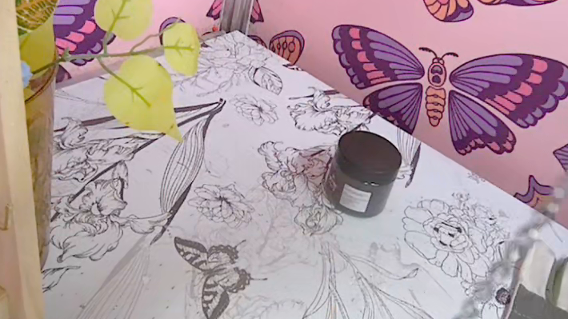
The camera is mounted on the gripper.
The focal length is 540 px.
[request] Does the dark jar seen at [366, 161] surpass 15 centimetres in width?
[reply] Nope
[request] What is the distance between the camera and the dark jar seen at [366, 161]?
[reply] Around 558 millimetres
